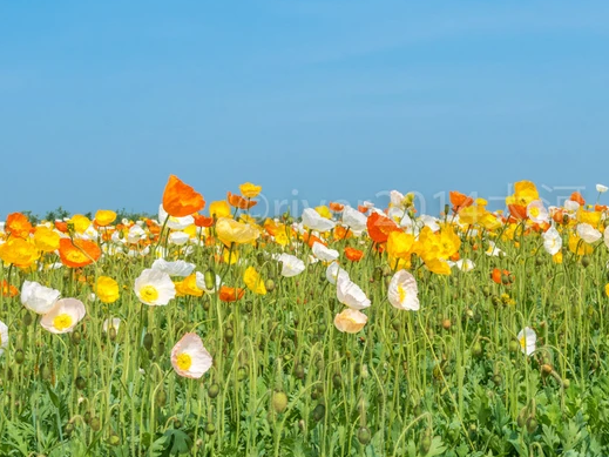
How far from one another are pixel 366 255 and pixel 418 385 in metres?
2.24

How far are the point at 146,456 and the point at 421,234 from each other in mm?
1359

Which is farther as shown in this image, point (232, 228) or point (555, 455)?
point (232, 228)

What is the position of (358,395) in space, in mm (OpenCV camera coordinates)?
(243, 741, 3857)

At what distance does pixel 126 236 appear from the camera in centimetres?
701

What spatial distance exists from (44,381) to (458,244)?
80.8 inches

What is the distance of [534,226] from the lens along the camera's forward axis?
5.61 meters

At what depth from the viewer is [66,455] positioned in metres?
3.38

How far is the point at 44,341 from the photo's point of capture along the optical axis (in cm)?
479

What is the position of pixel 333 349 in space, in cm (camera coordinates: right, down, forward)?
(13, 53, 382)

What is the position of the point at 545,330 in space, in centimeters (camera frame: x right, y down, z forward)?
(118, 51, 416)

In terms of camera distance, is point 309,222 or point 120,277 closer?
point 309,222

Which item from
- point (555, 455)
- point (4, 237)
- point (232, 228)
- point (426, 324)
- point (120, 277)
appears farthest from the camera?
point (4, 237)

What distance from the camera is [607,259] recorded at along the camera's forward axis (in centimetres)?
566

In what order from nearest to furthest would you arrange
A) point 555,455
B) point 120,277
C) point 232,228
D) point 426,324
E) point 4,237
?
point 555,455 < point 232,228 < point 426,324 < point 120,277 < point 4,237

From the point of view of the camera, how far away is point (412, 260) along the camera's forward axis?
14.8ft

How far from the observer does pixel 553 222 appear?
5.51 metres

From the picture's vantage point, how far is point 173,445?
3.21 m

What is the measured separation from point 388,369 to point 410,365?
0.10 metres

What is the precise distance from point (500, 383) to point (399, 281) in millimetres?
955

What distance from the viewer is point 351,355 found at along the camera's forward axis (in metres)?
3.29

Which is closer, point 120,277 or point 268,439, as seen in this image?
point 268,439

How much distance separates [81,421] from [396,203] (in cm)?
222
